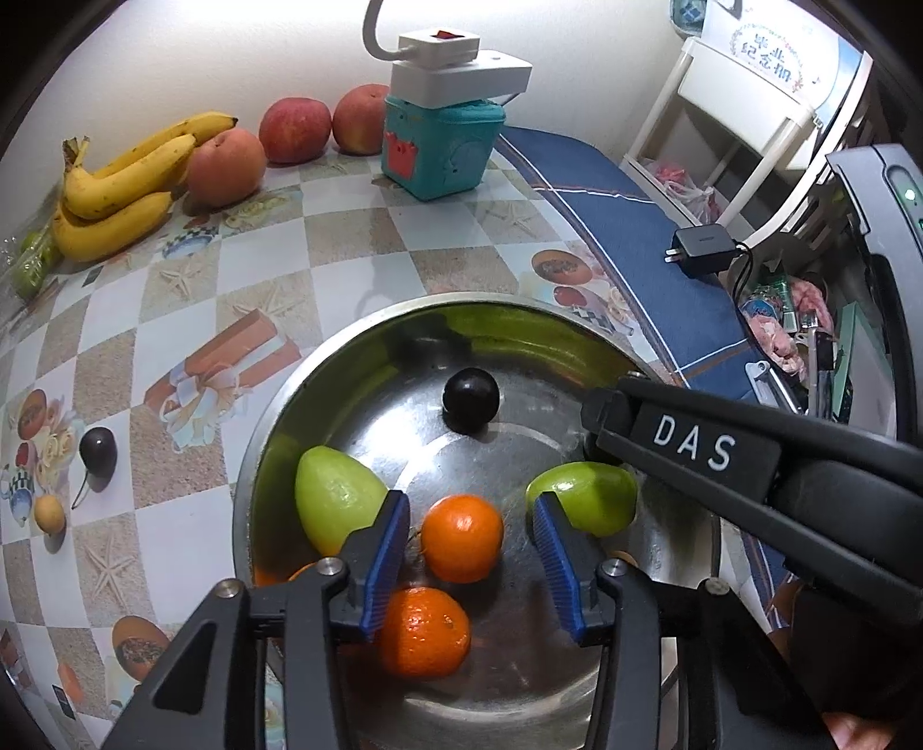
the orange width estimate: 31mm
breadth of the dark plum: 28mm
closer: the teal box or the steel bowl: the steel bowl
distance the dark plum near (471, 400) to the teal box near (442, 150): 193mm
